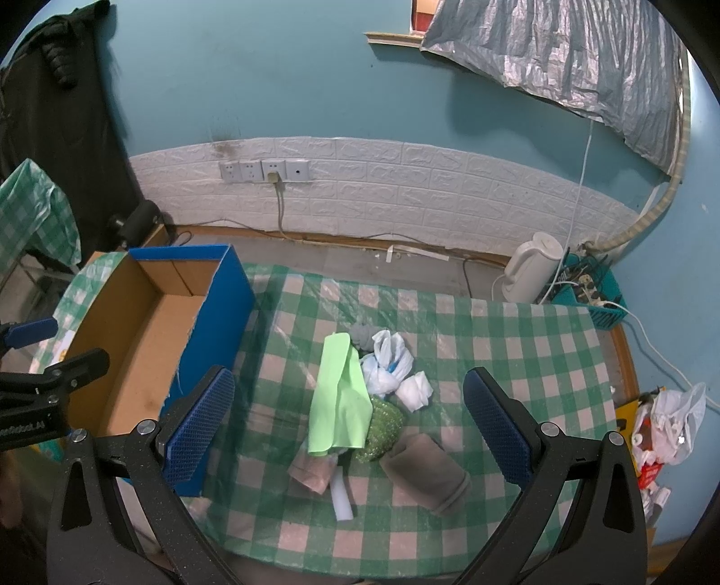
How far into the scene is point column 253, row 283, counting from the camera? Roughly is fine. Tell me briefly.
44 cm from the camera.
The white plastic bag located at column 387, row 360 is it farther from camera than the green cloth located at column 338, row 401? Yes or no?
Yes.
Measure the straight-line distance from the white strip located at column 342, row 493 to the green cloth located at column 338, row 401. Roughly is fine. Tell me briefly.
Roughly 11 cm in a straight line.
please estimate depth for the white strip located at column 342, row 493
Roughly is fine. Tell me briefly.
I'd estimate 25 cm.
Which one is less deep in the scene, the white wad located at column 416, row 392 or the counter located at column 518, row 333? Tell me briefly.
The white wad, by the look of it.
